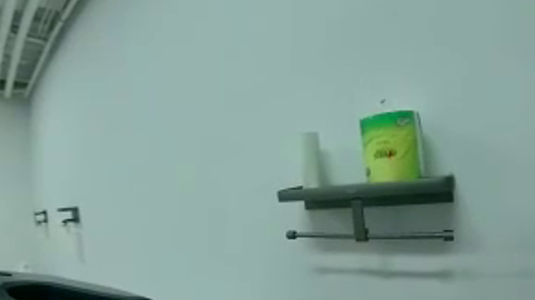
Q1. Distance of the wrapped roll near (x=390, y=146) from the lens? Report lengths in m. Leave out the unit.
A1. 0.394

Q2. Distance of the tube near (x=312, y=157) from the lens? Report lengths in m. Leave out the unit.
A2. 0.498

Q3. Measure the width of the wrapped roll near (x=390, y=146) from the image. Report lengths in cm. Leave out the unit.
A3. 9.2

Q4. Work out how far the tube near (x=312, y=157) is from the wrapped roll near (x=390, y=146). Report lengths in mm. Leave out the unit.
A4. 153

